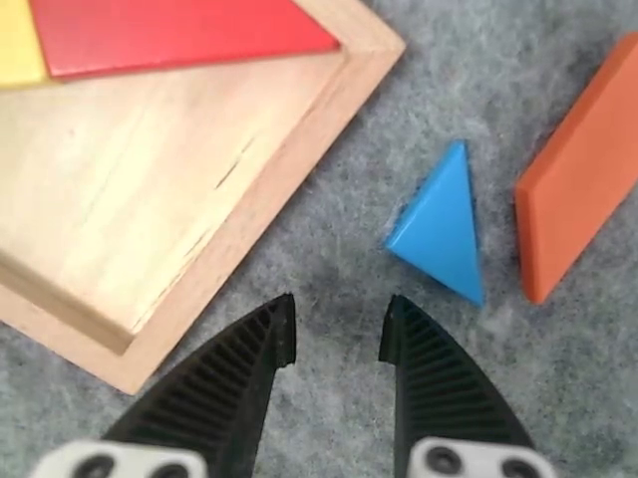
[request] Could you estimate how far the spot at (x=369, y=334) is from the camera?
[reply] Approx. 13.8 cm
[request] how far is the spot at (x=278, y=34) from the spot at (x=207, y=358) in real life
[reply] Approx. 7.6 cm
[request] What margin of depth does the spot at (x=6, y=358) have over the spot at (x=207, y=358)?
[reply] Approx. 3.5 cm
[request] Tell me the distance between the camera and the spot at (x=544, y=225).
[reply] Approx. 12.3 cm
